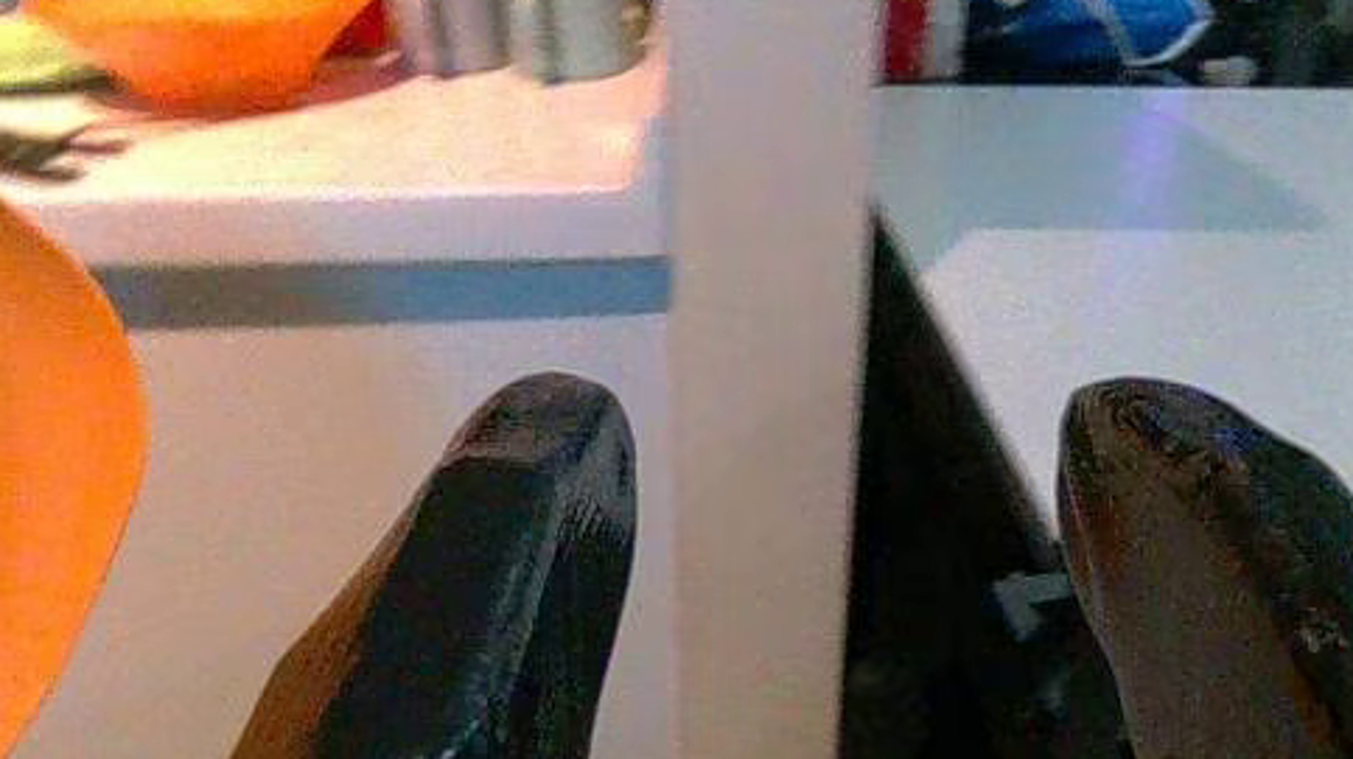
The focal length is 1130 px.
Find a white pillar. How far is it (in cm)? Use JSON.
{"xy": [766, 231], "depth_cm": 53.1}
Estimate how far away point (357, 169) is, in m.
0.547
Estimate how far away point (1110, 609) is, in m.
0.096
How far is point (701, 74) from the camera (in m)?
0.497
